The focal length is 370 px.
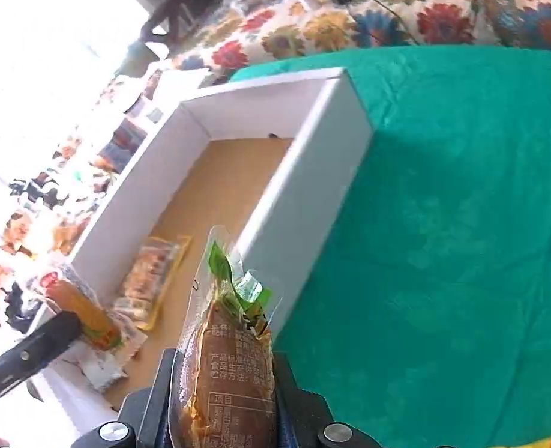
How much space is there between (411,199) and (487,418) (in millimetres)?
227

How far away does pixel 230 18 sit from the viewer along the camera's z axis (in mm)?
1284

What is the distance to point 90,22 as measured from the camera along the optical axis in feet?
5.13

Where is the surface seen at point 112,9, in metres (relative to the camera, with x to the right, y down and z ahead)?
(-0.796, -1.163, 1.573)

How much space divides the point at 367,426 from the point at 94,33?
206.0cm

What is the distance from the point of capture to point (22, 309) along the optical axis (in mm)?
717

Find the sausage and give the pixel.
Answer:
(84,315)

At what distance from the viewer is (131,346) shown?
0.44 meters

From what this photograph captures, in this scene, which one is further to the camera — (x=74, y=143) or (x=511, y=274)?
(x=74, y=143)

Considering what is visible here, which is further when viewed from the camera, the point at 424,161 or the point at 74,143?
the point at 74,143

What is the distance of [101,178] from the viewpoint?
2.755 ft

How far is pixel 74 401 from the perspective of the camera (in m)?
0.35

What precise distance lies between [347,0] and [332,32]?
0.13 meters

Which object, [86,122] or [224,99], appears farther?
[86,122]

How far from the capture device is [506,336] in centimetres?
24.9

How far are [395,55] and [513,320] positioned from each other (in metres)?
0.43

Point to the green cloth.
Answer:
[496,229]

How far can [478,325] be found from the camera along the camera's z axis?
0.878 ft

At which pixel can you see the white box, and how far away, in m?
(298, 205), 0.362 m

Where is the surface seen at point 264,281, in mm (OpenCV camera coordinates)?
(-10, 54, 345)
